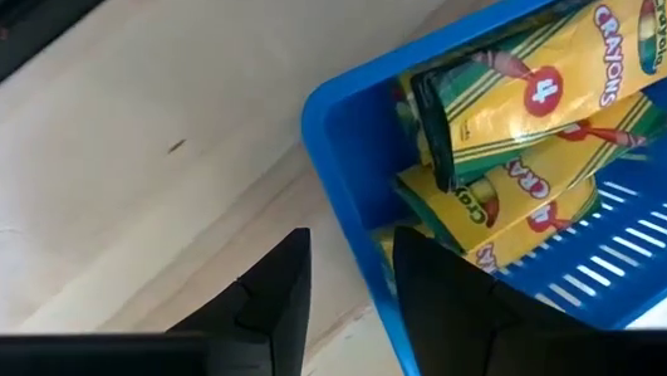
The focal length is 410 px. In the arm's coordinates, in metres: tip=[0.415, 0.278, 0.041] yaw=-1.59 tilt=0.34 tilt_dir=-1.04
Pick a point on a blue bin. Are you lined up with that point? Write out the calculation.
Blue bin: at (643, 244)
Where the gripper would land: (313, 209)
Gap right in the picture ≈ 0.118 m
Gap up in the picture ≈ -0.013 m
Picture right, in the arm's axes = (cos(yaw), sin(yaw)) = (cos(-1.59), sin(-1.59)) = (-0.019, -1.000)
Picture up, in the arm's axes = (-sin(yaw), cos(yaw)) = (1.000, -0.019)
Move = gap right × picture right + gap up × picture up = 0.118 × (-0.019, -1.000) + (-0.013) × (1.000, -0.019) = (-0.015, -0.118) m
New position = tip + move = (0.415, 0.278) + (-0.015, -0.118) = (0.400, 0.160) m
Distance to move = √((-0.015)² + (-0.118)²) = 0.119 m
Lined up (within 0.02 m)? 0.119 ≥ 0.02, so no
